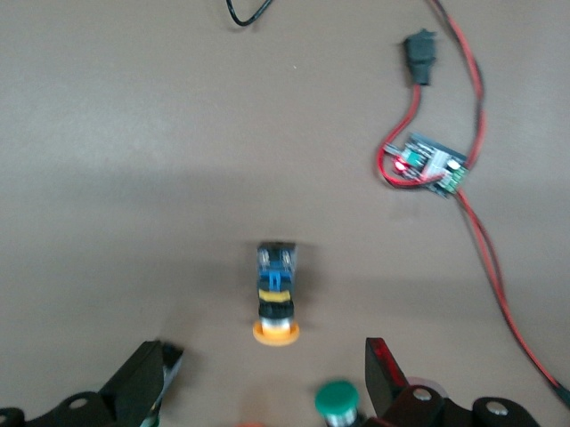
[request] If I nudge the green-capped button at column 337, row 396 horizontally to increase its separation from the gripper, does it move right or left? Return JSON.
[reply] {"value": "right"}
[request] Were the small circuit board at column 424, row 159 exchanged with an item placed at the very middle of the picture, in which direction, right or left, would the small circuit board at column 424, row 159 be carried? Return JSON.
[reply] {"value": "left"}
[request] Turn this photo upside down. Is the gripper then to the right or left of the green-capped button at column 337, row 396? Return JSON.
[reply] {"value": "right"}
